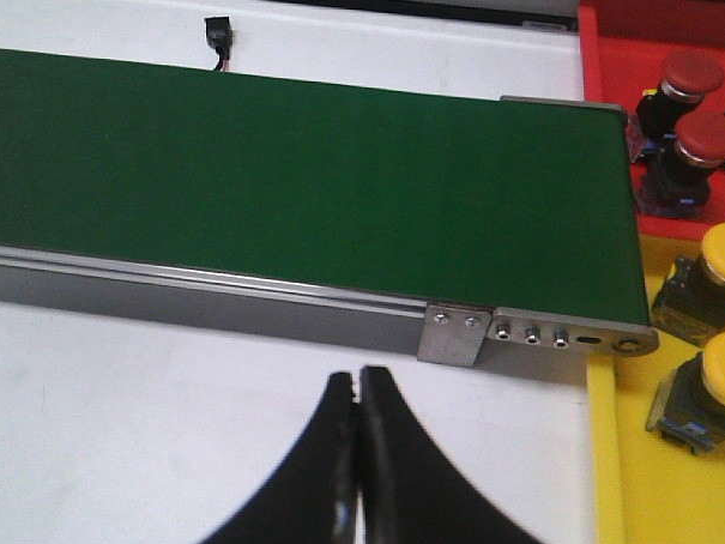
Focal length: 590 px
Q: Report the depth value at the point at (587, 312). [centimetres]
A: 29.6 centimetres.
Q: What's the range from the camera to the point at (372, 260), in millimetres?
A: 311 millimetres.
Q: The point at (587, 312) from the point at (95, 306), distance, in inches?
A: 11.1 inches.
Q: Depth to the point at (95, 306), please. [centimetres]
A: 36.0 centimetres.
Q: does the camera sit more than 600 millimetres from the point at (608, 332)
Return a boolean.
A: False
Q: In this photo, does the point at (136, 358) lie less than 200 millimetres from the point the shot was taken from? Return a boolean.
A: False
